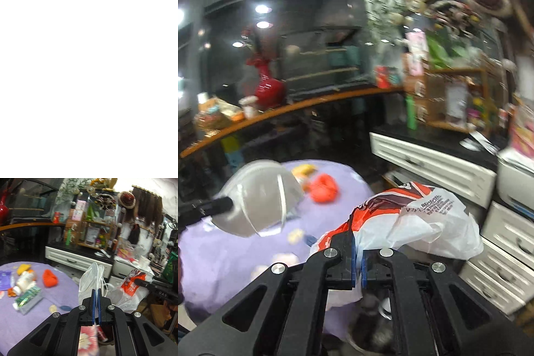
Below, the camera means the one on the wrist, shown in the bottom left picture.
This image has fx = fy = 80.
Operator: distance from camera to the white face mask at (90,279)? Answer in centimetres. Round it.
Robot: I'd estimate 15 centimetres.
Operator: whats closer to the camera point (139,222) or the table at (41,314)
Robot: The table at (41,314) is closer to the camera.
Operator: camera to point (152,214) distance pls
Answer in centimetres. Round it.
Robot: I'd estimate 67 centimetres.
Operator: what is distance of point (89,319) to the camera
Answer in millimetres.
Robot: Looks like 63 millimetres.
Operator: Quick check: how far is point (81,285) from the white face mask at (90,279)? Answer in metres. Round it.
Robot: It comes to 0.02 metres.
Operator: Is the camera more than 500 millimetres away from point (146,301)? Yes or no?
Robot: Yes
